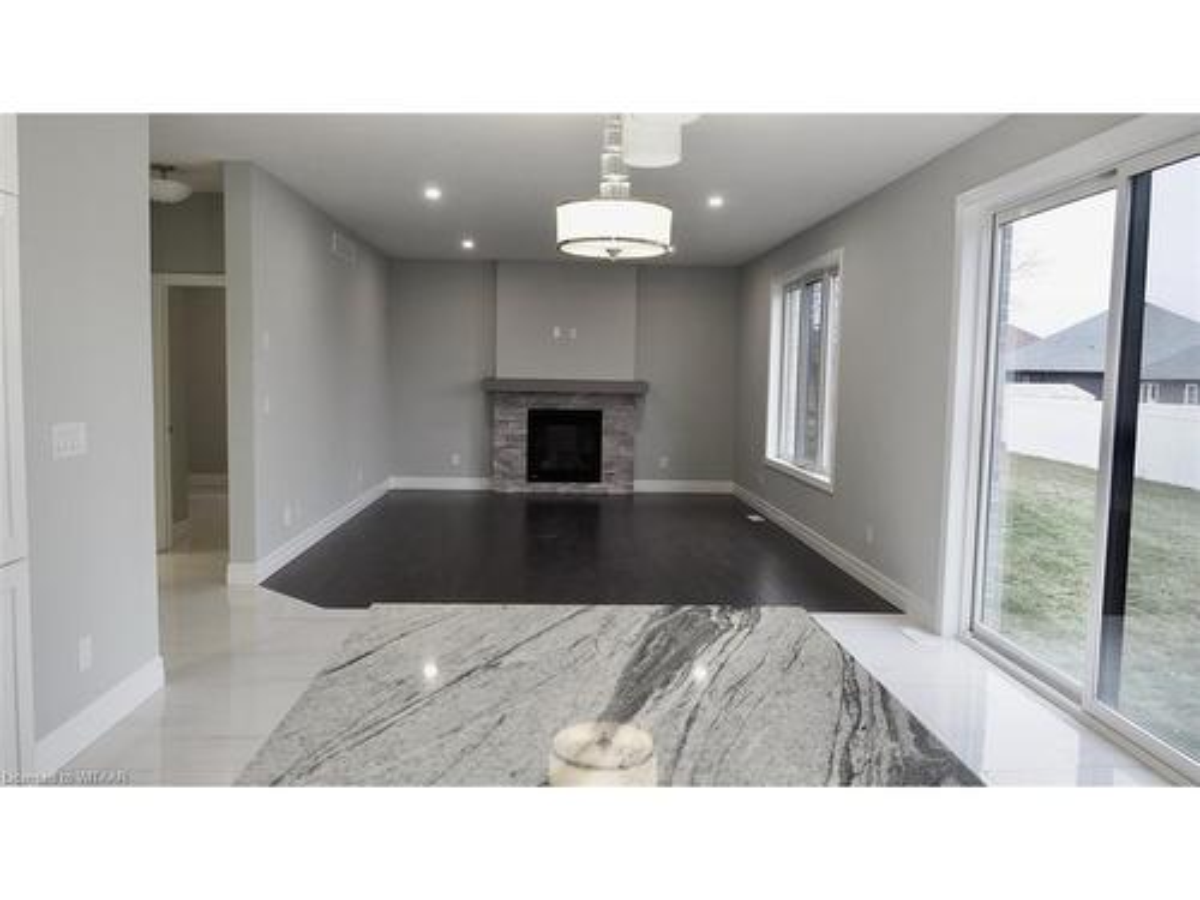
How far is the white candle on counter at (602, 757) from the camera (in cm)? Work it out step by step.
Edge pixels: (548, 756), (657, 756)
Real size ~ 13.6 cm
Apparent size = 657 - 548 = 109 px
Focal length ~ 850 px
Depth = focal length * real size / apparent size = 850 * 13.6 / 109 = 106.1 cm
